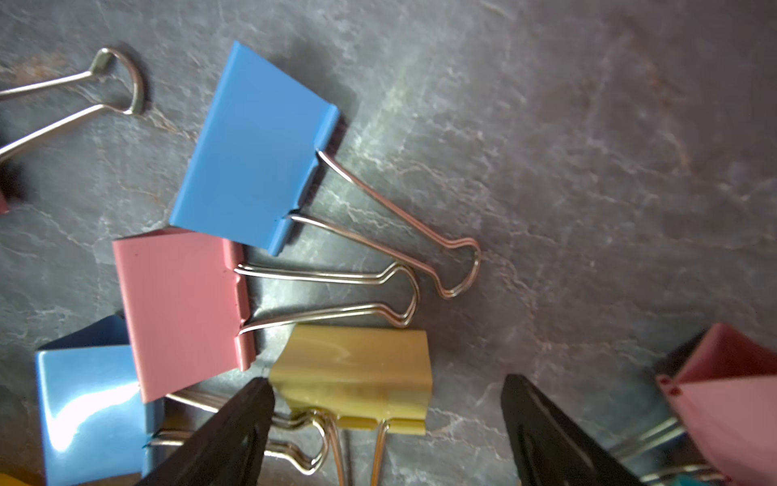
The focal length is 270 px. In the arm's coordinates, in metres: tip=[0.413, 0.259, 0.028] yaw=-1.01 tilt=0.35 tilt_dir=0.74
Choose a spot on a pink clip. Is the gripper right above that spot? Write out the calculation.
Pink clip: at (180, 312)
Going straight down, the gripper lands at: (385, 395)
Gap right in the image ~ -0.071 m
Gap up in the image ~ 0.027 m
Image right, in the arm's axes = (cos(yaw), sin(yaw)) = (cos(-1.01), sin(-1.01)) = (0.532, -0.847)
Image up, in the arm's axes = (-sin(yaw), cos(yaw)) = (0.847, 0.532)
Move = gap right * image right + gap up * image up = -0.071 * (0.532, -0.847) + 0.027 * (0.847, 0.532) = (-0.015, 0.075) m
New position = tip + move = (0.413, 0.259) + (-0.015, 0.075) = (0.398, 0.334) m
Distance to move = sqrt((-0.015)**2 + 0.075**2) = 0.076 m
Lined up (within 0.02 m)? 0.076 >= 0.02, so no
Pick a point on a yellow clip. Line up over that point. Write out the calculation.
Yellow clip: at (353, 370)
Going straight down, the gripper lands at: (385, 395)
Gap right in the image ~ -0.010 m
Gap up in the image ~ 0.012 m
Image right, in the arm's axes = (cos(yaw), sin(yaw)) = (cos(-1.01), sin(-1.01)) = (0.532, -0.847)
Image up, in the arm's axes = (-sin(yaw), cos(yaw)) = (0.847, 0.532)
Move = gap right * image right + gap up * image up = -0.010 * (0.532, -0.847) + 0.012 * (0.847, 0.532) = (0.005, 0.015) m
New position = tip + move = (0.413, 0.259) + (0.005, 0.015) = (0.418, 0.274) m
Distance to move = sqrt(0.005**2 + 0.015**2) = 0.016 m
Lined up already (within 0.02 m)? 0.016 < 0.02, so yes
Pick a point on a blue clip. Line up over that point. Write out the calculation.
Blue clip: at (253, 152)
Going straight down, the gripper lands at: (385, 395)
Gap right in the image ~ -0.041 m
Gap up in the image ~ 0.075 m
Image right, in the arm's axes = (cos(yaw), sin(yaw)) = (cos(-1.01), sin(-1.01)) = (0.532, -0.847)
Image up, in the arm's axes = (-sin(yaw), cos(yaw)) = (0.847, 0.532)
Move = gap right * image right + gap up * image up = -0.041 * (0.532, -0.847) + 0.075 * (0.847, 0.532) = (0.042, 0.075) m
New position = tip + move = (0.413, 0.259) + (0.042, 0.075) = (0.455, 0.334) m
Distance to move = sqrt(0.042**2 + 0.075**2) = 0.086 m
Lined up already (within 0.02 m)? 0.086 >= 0.02, so no
